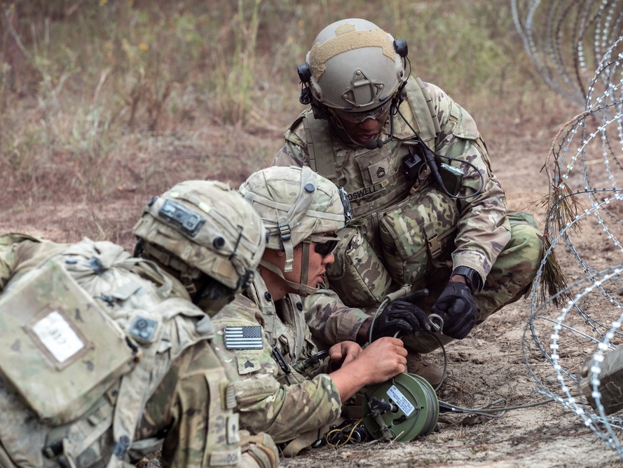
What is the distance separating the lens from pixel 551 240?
8.96m

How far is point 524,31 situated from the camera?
19.5 metres

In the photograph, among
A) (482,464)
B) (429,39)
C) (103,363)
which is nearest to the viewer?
(103,363)

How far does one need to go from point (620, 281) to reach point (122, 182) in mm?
5207

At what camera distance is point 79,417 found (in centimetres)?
456

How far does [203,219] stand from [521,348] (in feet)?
14.4

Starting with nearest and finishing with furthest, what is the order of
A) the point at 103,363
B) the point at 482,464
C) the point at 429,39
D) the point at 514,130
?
the point at 103,363, the point at 482,464, the point at 514,130, the point at 429,39

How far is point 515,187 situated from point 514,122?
145 inches

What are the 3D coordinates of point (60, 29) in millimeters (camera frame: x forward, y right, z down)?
(20639, -3314, -2703)

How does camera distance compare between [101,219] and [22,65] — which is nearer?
[101,219]

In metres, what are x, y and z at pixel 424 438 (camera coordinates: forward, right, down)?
(6.89, 0.50, 0.90)

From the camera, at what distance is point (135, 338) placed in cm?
463

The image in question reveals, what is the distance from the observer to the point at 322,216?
6.68m

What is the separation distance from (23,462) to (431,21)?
17559mm

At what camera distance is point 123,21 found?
20.5 metres

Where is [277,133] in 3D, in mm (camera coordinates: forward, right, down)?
(16345, -352, -1049)

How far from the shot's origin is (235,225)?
5099 millimetres

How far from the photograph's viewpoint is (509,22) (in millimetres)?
20645

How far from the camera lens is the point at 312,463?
6465 millimetres

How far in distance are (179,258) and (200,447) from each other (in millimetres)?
616

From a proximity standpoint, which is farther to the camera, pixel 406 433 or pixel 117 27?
pixel 117 27

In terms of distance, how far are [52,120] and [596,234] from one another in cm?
544

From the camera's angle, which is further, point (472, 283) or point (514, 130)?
point (514, 130)
